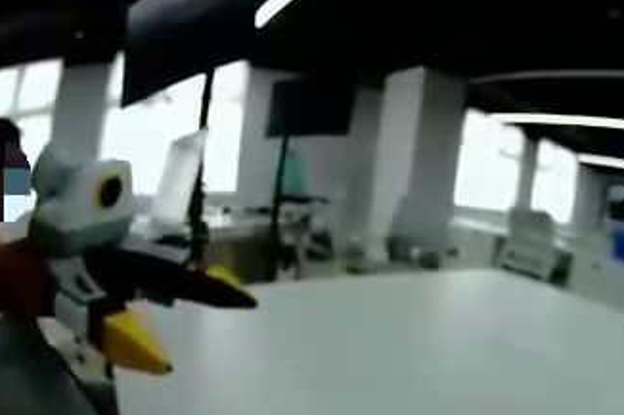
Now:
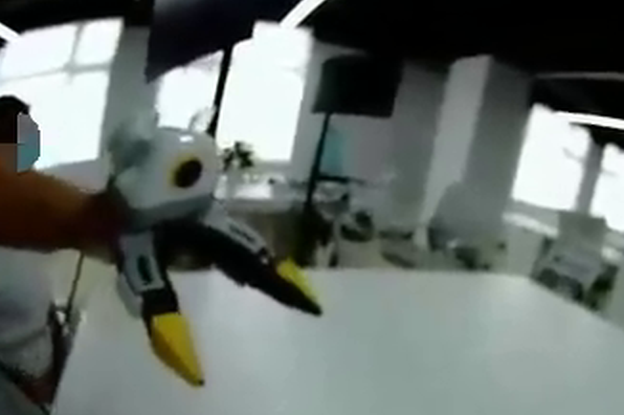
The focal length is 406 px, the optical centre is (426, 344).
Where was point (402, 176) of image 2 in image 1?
[350, 192]
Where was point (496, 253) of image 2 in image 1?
[449, 258]
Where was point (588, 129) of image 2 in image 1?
[521, 127]
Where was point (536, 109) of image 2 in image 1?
[470, 114]
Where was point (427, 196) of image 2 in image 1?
[375, 208]
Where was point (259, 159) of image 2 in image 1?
[209, 191]
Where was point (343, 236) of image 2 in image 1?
[307, 257]
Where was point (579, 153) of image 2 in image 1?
[514, 152]
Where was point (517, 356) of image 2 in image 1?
[531, 331]
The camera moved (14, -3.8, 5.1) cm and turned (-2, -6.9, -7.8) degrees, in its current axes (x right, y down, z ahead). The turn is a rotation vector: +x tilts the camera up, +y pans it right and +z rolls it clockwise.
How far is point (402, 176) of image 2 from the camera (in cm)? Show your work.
In image 1: (350, 192)
Lens distortion: too large to triangulate
Depth by eye ≈ 384.0 cm
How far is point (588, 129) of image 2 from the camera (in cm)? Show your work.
In image 1: (521, 127)
Lens distortion: too large to triangulate
Depth by eye ≈ 389.7 cm
